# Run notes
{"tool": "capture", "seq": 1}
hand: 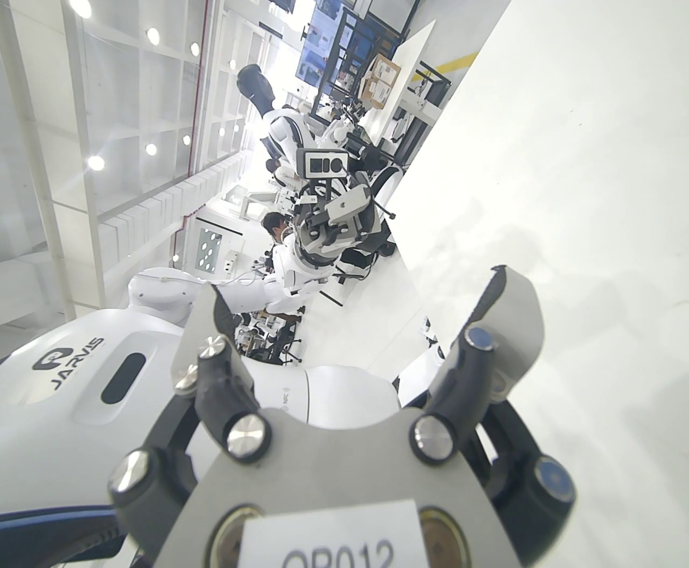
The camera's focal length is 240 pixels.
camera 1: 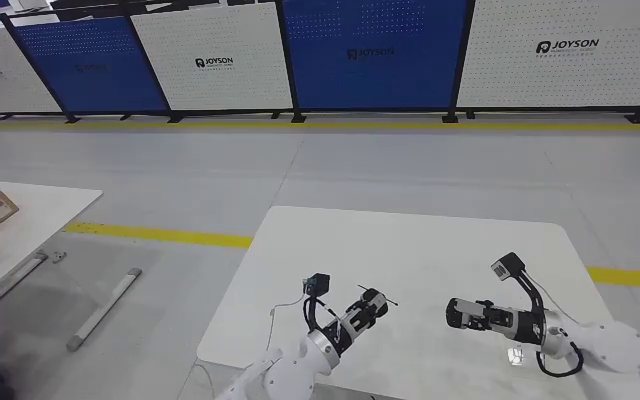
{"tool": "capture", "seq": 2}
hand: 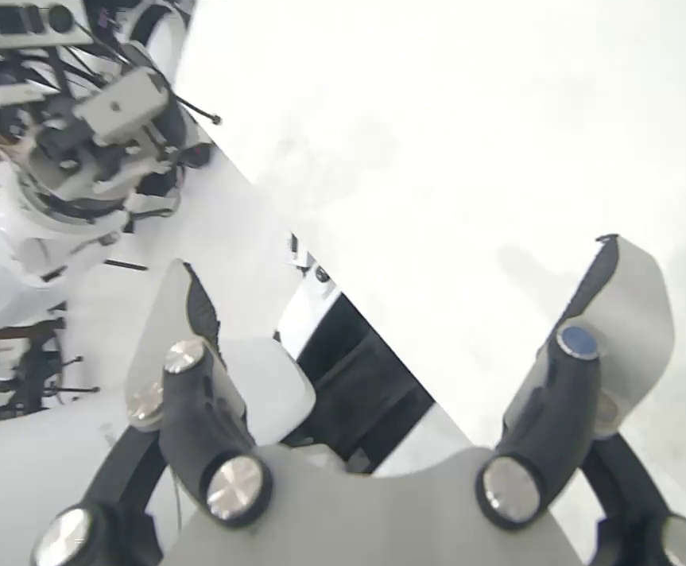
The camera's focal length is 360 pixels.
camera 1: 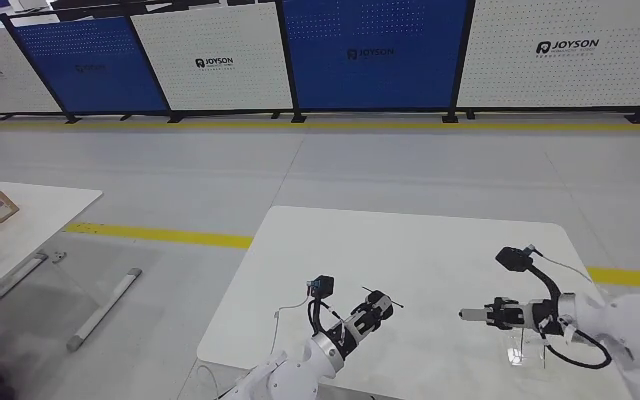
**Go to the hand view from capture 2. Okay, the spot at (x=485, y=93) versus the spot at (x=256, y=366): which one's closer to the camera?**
spot at (x=485, y=93)

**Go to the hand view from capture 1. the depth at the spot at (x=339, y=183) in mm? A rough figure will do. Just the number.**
329

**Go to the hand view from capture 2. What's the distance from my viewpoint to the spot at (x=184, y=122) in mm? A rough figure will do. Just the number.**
229

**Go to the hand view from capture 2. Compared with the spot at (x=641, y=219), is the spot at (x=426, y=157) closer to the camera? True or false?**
False.

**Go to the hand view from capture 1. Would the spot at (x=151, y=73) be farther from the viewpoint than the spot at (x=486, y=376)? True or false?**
True.

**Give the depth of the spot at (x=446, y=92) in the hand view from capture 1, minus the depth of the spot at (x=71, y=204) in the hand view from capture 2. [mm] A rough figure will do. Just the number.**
1770

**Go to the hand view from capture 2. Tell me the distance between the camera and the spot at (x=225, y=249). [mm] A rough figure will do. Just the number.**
1890

